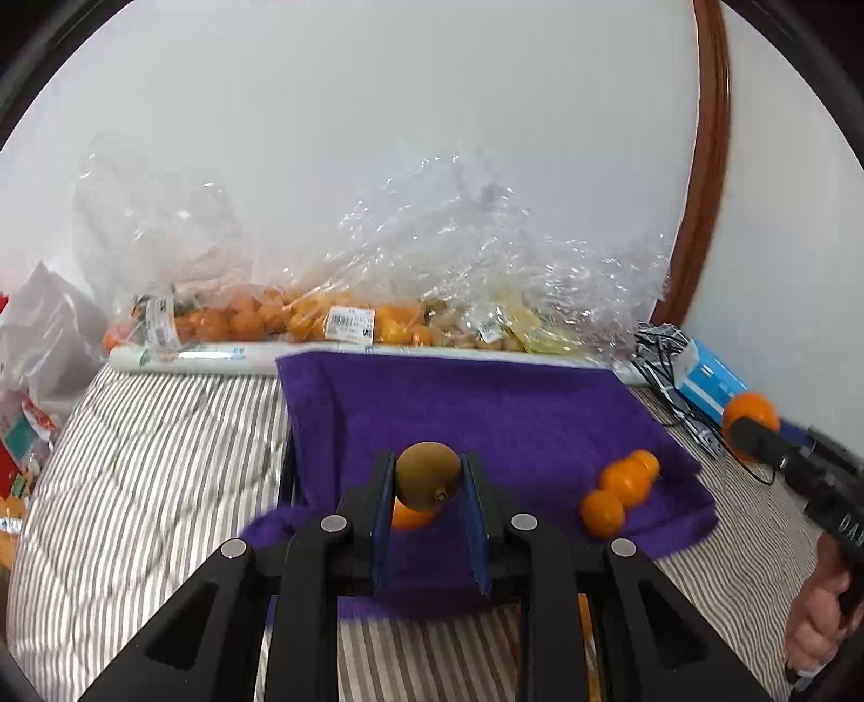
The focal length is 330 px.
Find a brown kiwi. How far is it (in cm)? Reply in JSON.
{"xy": [427, 466], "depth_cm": 11.2}
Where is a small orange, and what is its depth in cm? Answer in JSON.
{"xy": [601, 510], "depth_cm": 19.5}
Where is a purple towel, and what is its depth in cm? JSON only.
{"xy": [544, 427], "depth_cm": 29.8}
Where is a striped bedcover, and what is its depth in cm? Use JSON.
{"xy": [160, 466], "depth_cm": 18.9}
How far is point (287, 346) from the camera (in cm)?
29.3
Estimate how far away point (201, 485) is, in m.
0.190
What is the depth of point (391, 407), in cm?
28.5
